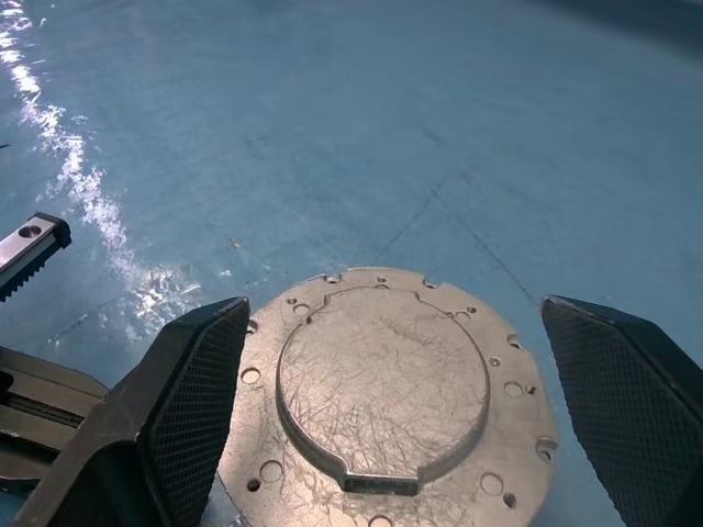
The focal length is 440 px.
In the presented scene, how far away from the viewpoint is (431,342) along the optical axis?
0.105m

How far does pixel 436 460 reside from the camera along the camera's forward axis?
89 millimetres

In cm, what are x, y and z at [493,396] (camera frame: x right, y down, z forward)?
(3.7, 3.3, 11.0)

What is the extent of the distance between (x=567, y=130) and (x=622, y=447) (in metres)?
0.277

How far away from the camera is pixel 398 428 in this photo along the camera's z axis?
0.092 meters

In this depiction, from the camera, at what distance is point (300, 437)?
9.5 centimetres

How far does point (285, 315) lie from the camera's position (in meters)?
0.121

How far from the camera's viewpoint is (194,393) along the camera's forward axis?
7.2 centimetres

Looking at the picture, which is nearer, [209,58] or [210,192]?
[210,192]

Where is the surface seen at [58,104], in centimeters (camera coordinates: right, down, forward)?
(-20.0, -11.2, 29.4)

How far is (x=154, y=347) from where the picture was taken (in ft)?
0.238

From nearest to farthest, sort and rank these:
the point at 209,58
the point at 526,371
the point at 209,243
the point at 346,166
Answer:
1. the point at 526,371
2. the point at 209,243
3. the point at 346,166
4. the point at 209,58

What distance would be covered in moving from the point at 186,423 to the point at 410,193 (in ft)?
0.643

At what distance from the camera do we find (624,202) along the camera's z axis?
245 millimetres

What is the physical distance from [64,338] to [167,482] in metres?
0.141

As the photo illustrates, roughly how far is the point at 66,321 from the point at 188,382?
14.3 cm

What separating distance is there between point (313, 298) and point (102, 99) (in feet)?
0.895

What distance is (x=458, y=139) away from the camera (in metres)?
0.281

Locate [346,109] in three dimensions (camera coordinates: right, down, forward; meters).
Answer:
(-0.001, -0.110, 0.300)

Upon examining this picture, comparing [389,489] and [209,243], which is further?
[209,243]

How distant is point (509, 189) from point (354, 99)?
13.1 cm

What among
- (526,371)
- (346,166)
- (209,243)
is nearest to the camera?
(526,371)
